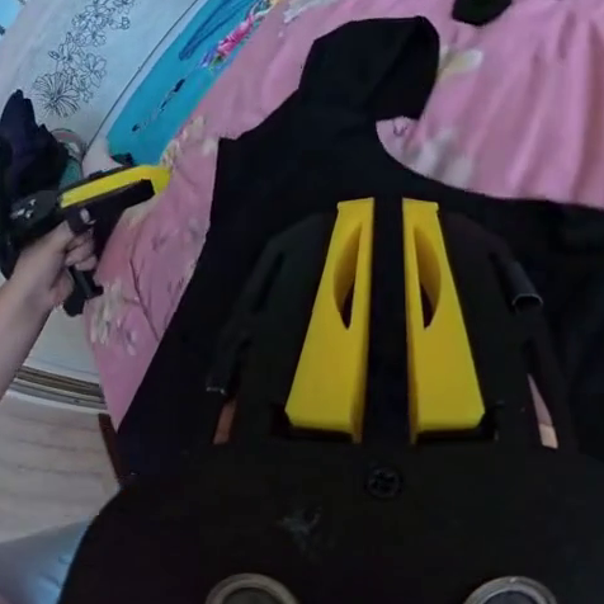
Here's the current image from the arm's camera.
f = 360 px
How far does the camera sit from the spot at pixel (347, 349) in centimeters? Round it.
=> In camera coordinates, the spot at pixel (347, 349) has a depth of 8 centimeters.
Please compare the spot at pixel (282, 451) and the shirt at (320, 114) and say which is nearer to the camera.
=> Of the spot at pixel (282, 451) and the shirt at (320, 114), the camera is closer to the spot at pixel (282, 451).
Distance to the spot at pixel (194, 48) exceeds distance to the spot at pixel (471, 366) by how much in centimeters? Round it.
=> From the camera, the spot at pixel (194, 48) is more distant than the spot at pixel (471, 366) by 75 centimeters.
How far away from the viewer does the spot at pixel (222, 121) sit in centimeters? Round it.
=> The image puts the spot at pixel (222, 121) at a depth of 53 centimeters.
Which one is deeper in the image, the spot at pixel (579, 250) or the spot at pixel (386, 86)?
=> Of the spot at pixel (386, 86) and the spot at pixel (579, 250), the one farther from the camera is the spot at pixel (386, 86).
